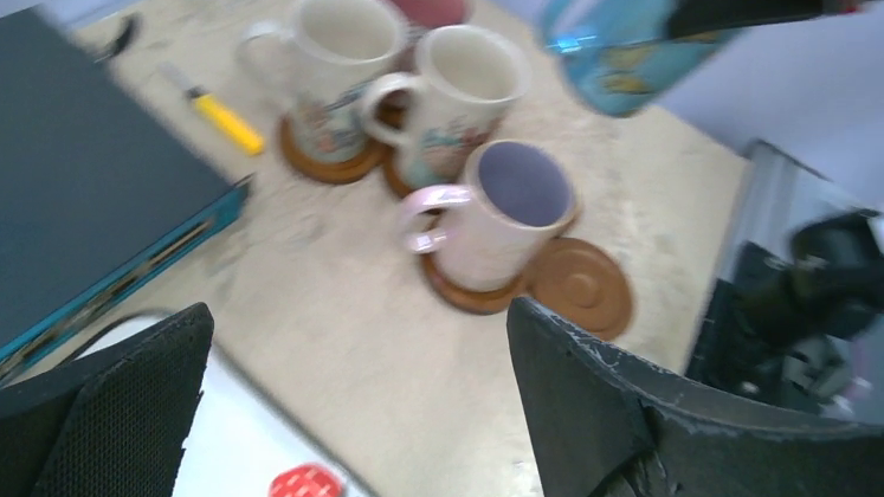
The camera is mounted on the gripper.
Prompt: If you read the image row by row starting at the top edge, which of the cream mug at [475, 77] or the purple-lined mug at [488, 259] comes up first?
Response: the cream mug

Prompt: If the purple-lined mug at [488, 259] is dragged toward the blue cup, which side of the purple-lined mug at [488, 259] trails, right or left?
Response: left

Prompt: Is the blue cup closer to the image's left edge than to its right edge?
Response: no

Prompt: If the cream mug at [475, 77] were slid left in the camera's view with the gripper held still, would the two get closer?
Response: yes

